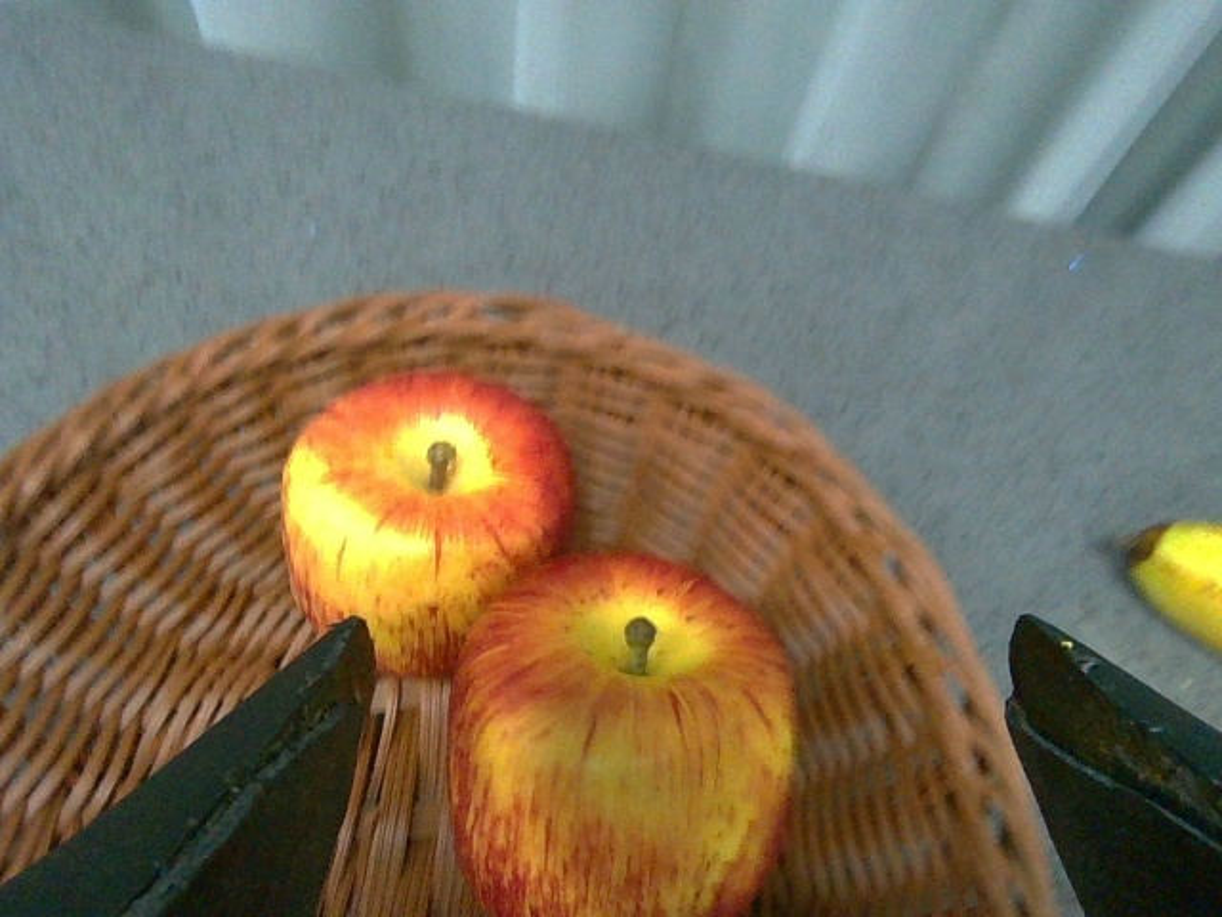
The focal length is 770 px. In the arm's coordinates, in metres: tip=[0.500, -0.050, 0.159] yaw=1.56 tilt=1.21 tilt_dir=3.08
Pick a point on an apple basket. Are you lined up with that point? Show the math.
Apple basket: pixel (146, 602)
Going straight down, the gripper lands at: (620, 748)
Offset right in the picture ~ -0.114 m
Offset up in the picture ~ 0.046 m
Picture right, in the arm's axes = (cos(yaw), sin(yaw)) = (cos(1.56), sin(1.56)) = (0.011, 1.000)
Picture up, in the arm's axes = (-sin(yaw), cos(yaw)) = (-1.000, 0.011)
Move = offset right * picture right + offset up * picture up = -0.114 * (0.011, 1.000) + 0.046 * (-1.000, 0.011) = (-0.047, -0.113) m
Target = tip + move = (0.500, -0.050) + (-0.047, -0.113) = (0.453, -0.163) m
Distance to move = sqrt((-0.047)**2 + (-0.113)**2) = 0.122 m
Lined up (within 0.02 m)? 0.122 >= 0.02, so no
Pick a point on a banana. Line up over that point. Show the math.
Banana: pixel (1177, 554)
Going straight down, the gripper lands at: (620, 748)
Offset right in the picture ~ 0.190 m
Offset up in the picture ~ 0.088 m
Picture right, in the arm's axes = (cos(yaw), sin(yaw)) = (cos(1.56), sin(1.56)) = (0.011, 1.000)
Picture up, in the arm's axes = (-sin(yaw), cos(yaw)) = (-1.000, 0.011)
Move = offset right * picture right + offset up * picture up = 0.190 * (0.011, 1.000) + 0.088 * (-1.000, 0.011) = (-0.086, 0.191) m
Target = tip + move = (0.500, -0.050) + (-0.086, 0.191) = (0.414, 0.141) m
Distance to move = sqrt((-0.086)**2 + 0.191**2) = 0.209 m
Lined up already (within 0.02 m)? 0.209 >= 0.02, so no
